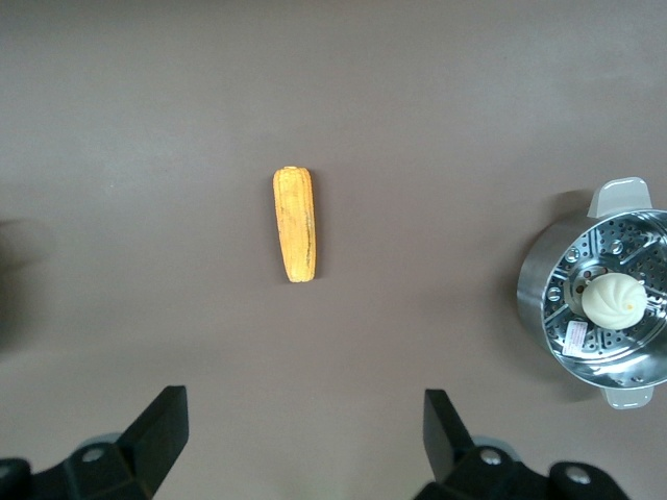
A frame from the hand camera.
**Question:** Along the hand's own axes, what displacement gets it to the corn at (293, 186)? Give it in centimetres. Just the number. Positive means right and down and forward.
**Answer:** (-4.1, -10.1, 37.0)

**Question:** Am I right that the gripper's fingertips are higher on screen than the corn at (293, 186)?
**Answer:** no

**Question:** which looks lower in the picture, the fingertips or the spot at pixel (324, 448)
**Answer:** the spot at pixel (324, 448)

